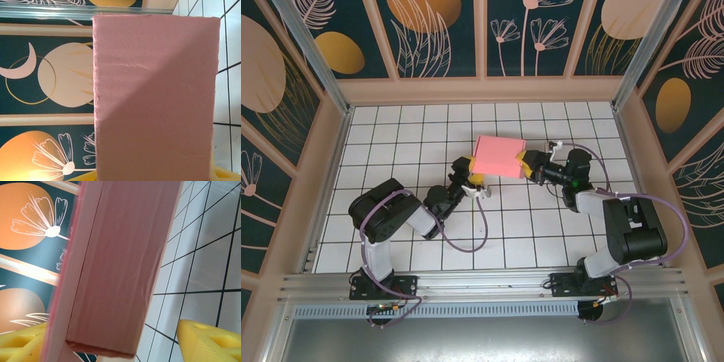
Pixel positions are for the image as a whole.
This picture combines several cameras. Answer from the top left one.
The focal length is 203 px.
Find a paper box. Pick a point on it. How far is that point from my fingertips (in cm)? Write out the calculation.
Where the fingertips would meet: at (154, 177), depth ≈ 9.3 cm
Paper box: at (154, 121), depth ≈ 7.0 cm
Forward = object depth − fingertip depth = 7.0 − 9.3 = -2.3 cm
Right of the fingertips ≈ 0.0 cm
Down from the fingertips ≈ -2.8 cm
Straight-line distance = √(forward² + right² + down²) = √((-2.3)² + 0.0² + (-2.8)²) = 3.6 cm
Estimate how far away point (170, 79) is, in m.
0.068
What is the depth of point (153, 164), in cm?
7.3
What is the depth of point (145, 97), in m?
0.069
